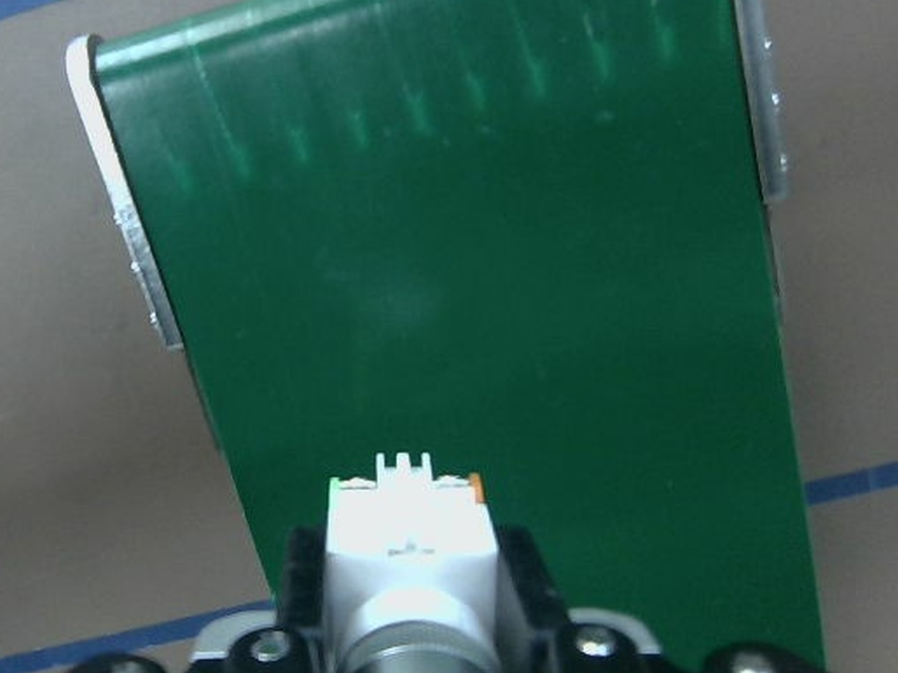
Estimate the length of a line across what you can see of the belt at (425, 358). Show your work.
True size: about 15.1 cm
Endpoints: (209, 420), (774, 260)
Apparent size = sqrt((774 - 209)^2 + (420 - 260)^2) = 587 px
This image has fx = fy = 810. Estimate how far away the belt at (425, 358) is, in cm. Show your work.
Depth = focal length * true size / apparent size = 810 * 15.1 / 587 = 20.8 cm
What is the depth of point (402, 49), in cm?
19.2
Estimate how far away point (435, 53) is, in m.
0.192
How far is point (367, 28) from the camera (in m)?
0.191
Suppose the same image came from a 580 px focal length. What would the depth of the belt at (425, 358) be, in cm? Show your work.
Depth = focal length * true size / apparent size = 580 * 15.1 / 587 = 14.9 cm
